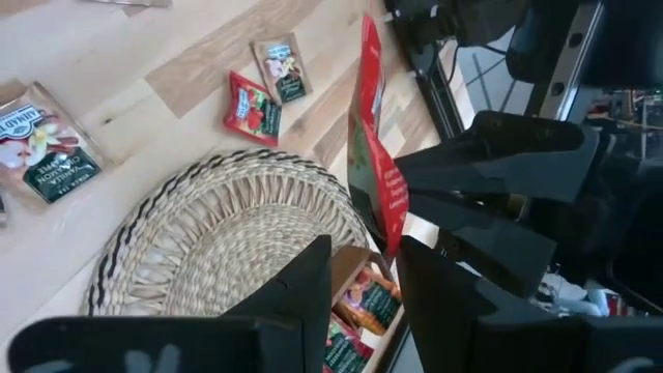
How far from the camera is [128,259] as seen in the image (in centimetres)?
28.9

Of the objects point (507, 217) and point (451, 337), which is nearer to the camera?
point (451, 337)

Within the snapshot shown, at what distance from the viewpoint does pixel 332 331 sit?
40.4cm

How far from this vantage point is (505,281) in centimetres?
14.9

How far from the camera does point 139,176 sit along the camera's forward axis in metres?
0.298

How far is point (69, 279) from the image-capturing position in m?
0.263

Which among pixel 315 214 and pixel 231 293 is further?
pixel 315 214

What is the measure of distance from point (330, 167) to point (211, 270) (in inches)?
8.29

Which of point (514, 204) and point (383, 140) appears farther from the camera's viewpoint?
point (383, 140)

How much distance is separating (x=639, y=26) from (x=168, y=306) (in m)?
0.373

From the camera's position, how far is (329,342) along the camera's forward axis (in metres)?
0.397

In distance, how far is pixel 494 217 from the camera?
0.137m

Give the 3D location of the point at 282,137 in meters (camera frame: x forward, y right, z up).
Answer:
(0.410, -0.061, 0.063)

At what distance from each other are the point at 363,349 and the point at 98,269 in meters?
0.295

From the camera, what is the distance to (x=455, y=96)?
710mm

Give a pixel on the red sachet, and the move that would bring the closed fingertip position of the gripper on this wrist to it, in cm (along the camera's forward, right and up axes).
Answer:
(370, 155), offset (-1.4, 0.0, 2.8)

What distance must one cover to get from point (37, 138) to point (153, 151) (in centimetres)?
8.2

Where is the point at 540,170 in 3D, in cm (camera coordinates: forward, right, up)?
(13.1, 8.2, 0.7)
